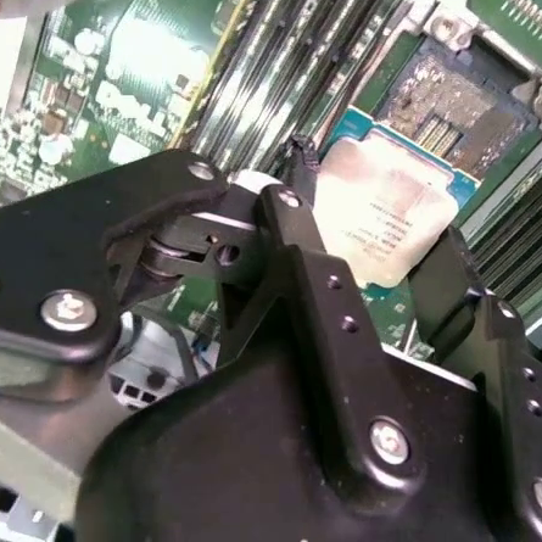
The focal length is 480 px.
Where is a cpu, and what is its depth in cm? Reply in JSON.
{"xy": [389, 216], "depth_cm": 15.0}
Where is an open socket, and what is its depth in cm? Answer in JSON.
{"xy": [461, 95], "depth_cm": 16.9}
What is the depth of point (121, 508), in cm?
5.0
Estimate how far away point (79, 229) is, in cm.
7.7
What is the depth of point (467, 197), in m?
0.15
